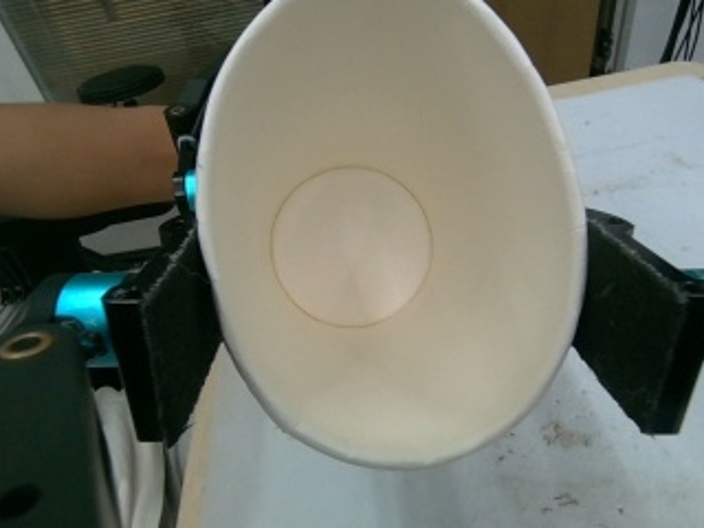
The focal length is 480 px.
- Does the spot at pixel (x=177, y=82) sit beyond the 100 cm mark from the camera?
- Yep.
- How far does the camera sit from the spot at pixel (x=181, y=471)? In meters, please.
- 0.337 m.
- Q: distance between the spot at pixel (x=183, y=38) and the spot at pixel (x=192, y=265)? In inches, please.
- 101.9 in.
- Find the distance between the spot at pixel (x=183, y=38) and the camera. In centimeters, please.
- 229.7 cm.
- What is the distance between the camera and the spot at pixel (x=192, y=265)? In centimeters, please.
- 8.5 cm.
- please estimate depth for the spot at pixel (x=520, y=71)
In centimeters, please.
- 9.1 cm.
